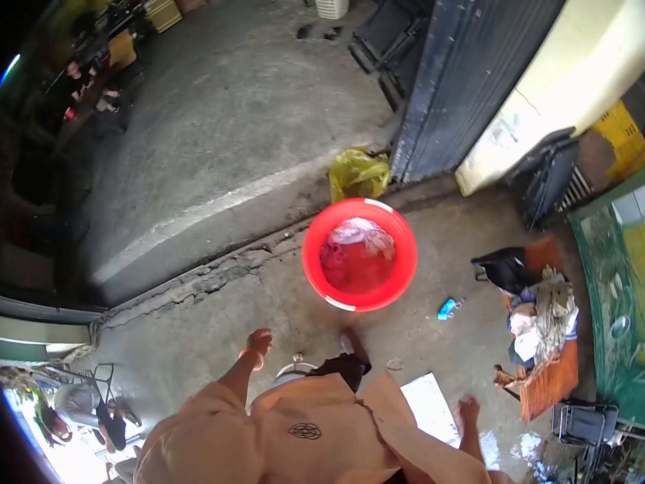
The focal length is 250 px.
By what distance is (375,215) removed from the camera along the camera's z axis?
1211 millimetres

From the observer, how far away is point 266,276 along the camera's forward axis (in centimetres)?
129.4

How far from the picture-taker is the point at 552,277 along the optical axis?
29.48 inches

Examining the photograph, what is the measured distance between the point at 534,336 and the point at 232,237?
1581mm

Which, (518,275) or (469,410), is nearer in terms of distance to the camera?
(469,410)

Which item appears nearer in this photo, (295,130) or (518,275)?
(518,275)

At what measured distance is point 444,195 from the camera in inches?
51.70

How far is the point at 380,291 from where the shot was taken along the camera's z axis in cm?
108.2

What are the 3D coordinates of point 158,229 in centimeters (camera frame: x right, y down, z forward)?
(-102.7, -6.8, 129.5)

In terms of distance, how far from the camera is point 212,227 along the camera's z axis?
1.352m

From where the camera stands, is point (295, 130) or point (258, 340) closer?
point (258, 340)

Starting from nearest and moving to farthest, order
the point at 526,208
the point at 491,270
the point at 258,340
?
the point at 258,340, the point at 491,270, the point at 526,208

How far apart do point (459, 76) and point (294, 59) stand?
4.431 ft

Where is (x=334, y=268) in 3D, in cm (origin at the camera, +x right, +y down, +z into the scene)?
(6.0, 13.0, 123.4)

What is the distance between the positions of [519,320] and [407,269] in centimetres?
55.7

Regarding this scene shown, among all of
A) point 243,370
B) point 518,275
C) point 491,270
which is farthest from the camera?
point 491,270

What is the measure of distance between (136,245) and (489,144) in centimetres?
203.3

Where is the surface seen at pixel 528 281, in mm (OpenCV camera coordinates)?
(838, 170, 749)

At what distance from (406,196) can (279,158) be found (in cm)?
75.0

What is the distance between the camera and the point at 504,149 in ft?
2.599

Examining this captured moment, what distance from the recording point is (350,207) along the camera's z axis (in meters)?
1.222

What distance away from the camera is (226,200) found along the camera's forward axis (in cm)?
132.9

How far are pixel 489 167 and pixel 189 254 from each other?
1674 millimetres
